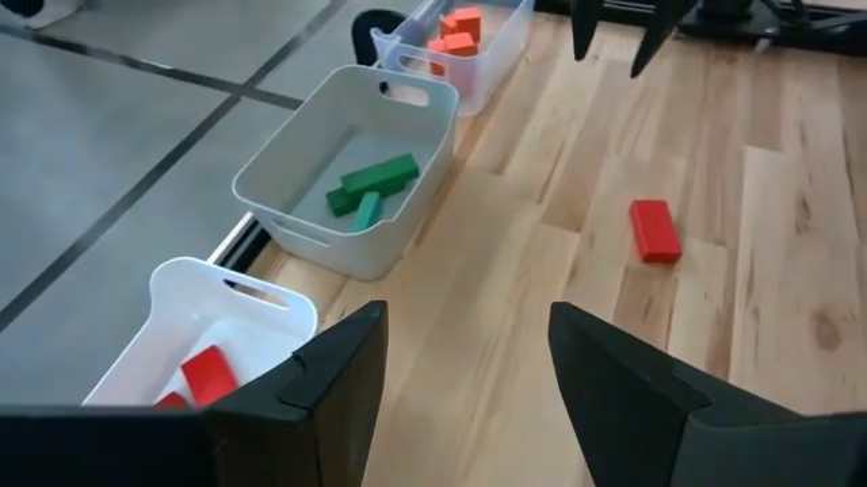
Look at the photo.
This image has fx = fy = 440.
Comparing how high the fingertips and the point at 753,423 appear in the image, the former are higher.
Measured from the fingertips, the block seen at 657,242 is 327 mm away.
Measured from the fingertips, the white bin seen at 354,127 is 427 mm away.
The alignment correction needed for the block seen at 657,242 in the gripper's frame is 182 mm right and 70 mm down.
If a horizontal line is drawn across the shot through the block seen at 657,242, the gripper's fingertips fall below it.
